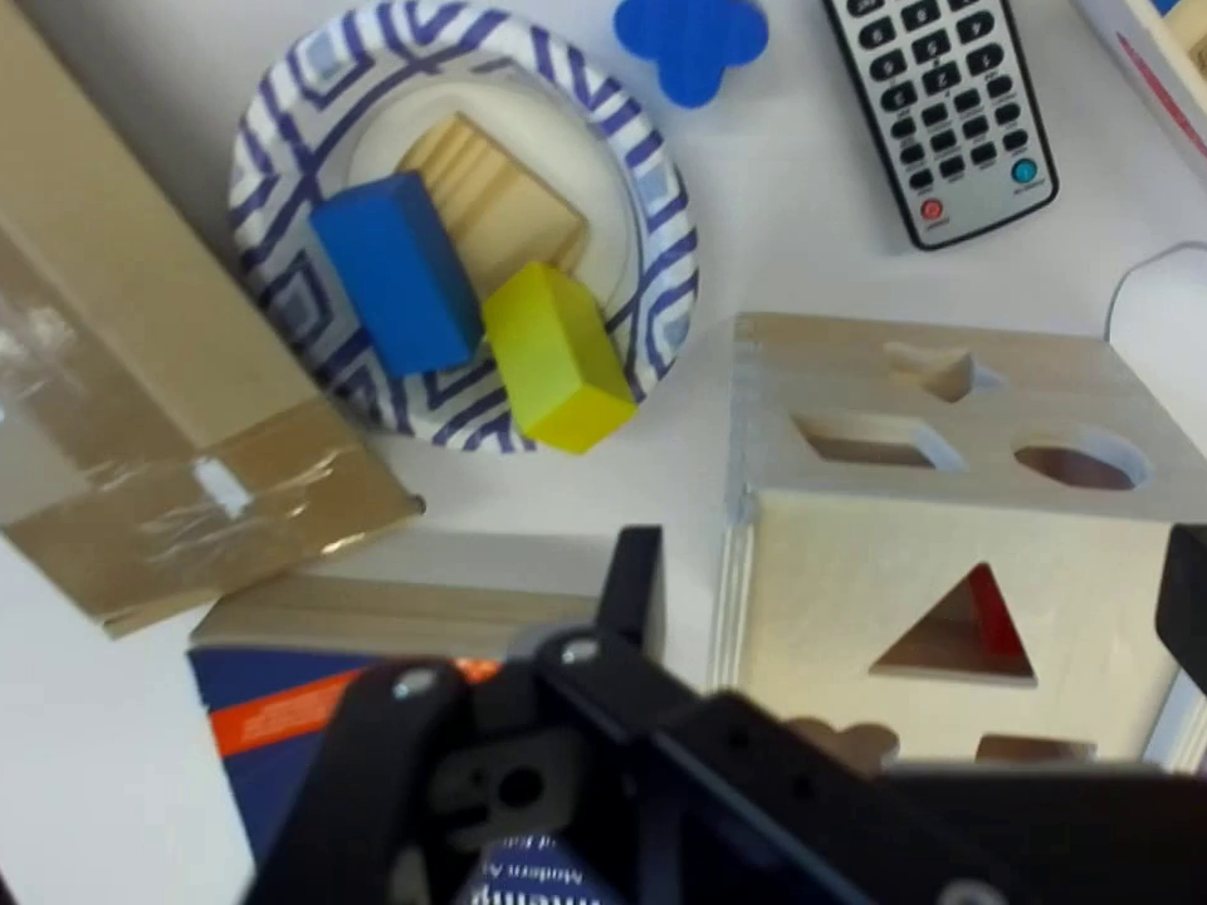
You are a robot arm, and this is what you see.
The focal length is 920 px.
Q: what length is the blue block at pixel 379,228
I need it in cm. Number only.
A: 6.2
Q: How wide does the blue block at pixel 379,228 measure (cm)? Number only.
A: 3.6
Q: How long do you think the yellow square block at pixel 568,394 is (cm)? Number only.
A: 6.5
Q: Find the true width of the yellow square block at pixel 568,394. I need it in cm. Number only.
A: 3.7
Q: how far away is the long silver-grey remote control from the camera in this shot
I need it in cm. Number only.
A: 27.4
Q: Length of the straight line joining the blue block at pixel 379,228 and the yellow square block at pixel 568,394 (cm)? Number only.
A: 7.8
